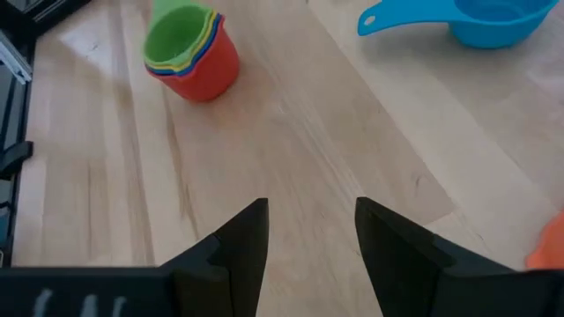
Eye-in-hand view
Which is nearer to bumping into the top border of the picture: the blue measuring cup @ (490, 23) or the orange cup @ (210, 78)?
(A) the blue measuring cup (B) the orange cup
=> (A)
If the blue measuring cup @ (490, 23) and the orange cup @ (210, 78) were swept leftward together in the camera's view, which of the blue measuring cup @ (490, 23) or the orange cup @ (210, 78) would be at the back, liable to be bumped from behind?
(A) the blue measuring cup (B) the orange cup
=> (A)
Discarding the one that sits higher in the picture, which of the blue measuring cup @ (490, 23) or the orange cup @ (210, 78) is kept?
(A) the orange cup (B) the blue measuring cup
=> (A)
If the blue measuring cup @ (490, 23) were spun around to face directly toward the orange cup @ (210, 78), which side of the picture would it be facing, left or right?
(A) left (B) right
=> (A)
